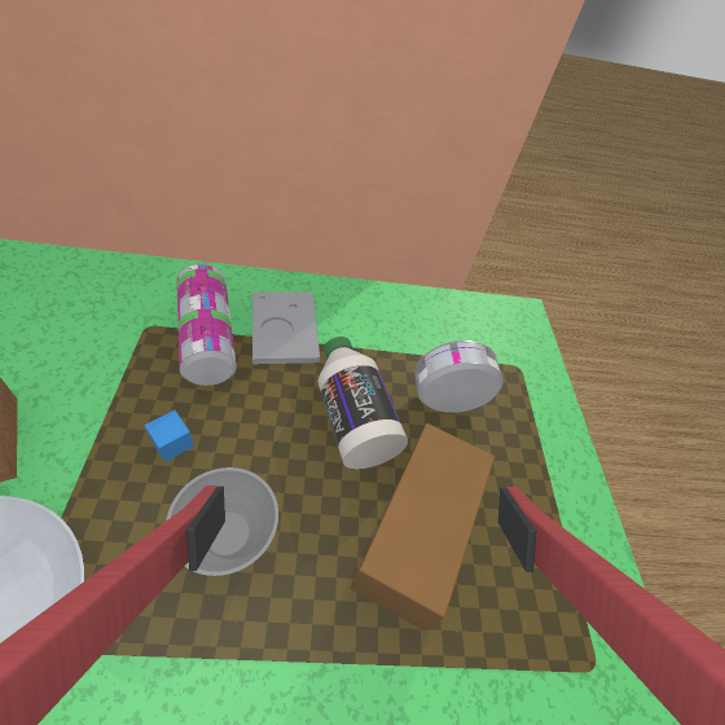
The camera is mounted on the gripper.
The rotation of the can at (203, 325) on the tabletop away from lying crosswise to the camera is 75 degrees.
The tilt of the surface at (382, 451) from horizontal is 90 degrees.
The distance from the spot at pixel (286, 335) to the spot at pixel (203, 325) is 0.10 m.
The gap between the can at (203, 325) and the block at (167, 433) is 0.04 m.
